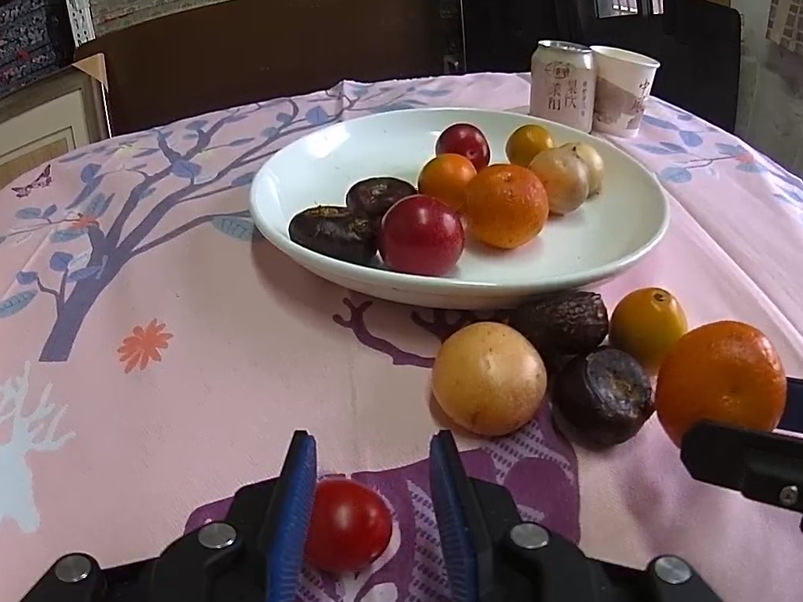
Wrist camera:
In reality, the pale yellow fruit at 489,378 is 4 cm wide.
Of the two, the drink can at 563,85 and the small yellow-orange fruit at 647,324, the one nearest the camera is the small yellow-orange fruit.
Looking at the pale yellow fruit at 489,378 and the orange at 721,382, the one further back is the pale yellow fruit.
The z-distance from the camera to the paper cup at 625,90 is 38 cm.
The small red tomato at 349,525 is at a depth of 13 cm.
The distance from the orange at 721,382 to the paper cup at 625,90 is 39 cm.
